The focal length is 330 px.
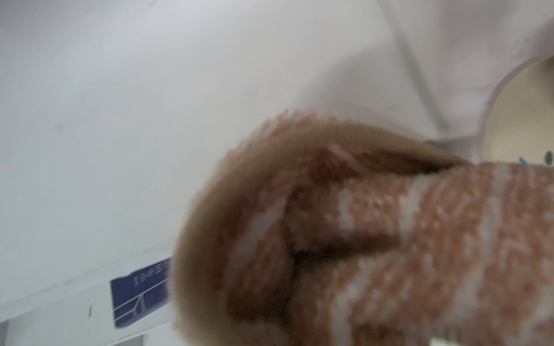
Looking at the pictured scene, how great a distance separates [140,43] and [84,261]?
0.262 ft

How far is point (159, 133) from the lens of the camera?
12.4 centimetres

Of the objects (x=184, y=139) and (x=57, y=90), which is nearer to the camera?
(x=184, y=139)

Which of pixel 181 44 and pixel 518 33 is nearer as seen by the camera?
pixel 181 44

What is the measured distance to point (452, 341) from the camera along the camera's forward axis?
2.36 inches

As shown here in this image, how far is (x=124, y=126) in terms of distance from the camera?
5.23 inches

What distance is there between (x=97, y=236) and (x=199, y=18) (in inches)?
3.24

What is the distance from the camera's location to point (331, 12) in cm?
10.9

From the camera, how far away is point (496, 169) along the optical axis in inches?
2.28

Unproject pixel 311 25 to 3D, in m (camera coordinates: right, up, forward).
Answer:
(0.012, 0.048, 0.110)

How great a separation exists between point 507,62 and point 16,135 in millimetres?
395

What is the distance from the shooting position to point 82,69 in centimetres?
15.4

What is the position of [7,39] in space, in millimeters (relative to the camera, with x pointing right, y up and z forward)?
(-127, 62, 183)

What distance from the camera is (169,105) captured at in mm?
127

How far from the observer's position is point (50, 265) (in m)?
0.124

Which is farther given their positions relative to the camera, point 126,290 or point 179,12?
point 126,290

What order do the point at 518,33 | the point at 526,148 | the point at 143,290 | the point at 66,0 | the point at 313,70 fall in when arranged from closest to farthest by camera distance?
the point at 313,70 → the point at 66,0 → the point at 143,290 → the point at 526,148 → the point at 518,33

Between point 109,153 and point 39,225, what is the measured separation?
0.030 meters

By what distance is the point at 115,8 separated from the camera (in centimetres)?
16.1

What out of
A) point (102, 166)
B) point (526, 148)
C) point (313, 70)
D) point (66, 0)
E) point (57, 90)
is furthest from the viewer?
point (526, 148)

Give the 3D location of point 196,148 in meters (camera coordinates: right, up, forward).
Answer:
(-0.025, 0.008, 0.115)

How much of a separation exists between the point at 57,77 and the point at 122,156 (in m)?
0.059
